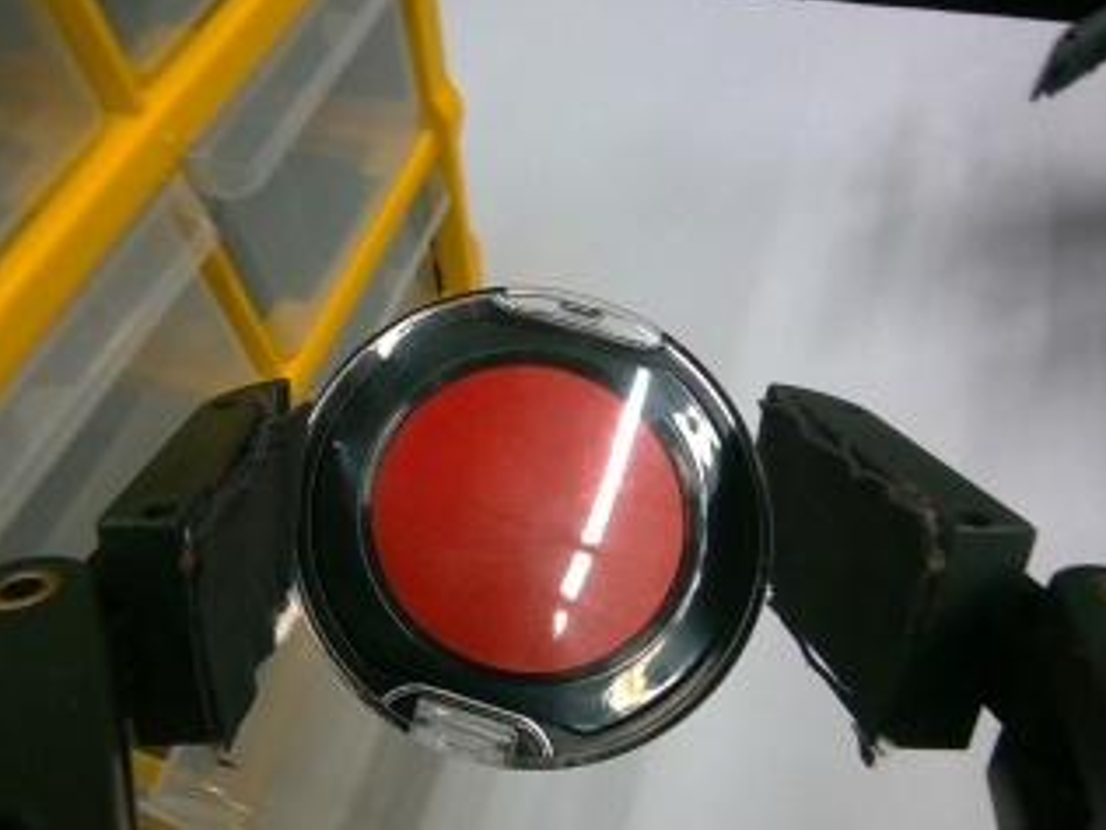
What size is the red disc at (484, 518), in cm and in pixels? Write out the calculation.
True size ≈ 3.4 cm
Endpoints: (372, 518), (680, 518)
Size in pixels = 680 − 372 = 308 px
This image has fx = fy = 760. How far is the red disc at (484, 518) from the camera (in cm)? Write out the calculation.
Distance = focal length × true size ÷ size in pixels = 760 × 3.4 ÷ 308 = 8.4 cm
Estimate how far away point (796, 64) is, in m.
0.470
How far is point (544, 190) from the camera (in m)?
0.435
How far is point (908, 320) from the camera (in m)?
0.364
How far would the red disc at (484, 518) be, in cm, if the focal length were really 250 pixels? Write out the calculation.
Distance = focal length × true size ÷ size in pixels = 250 × 3.4 ÷ 308 = 2.8 cm
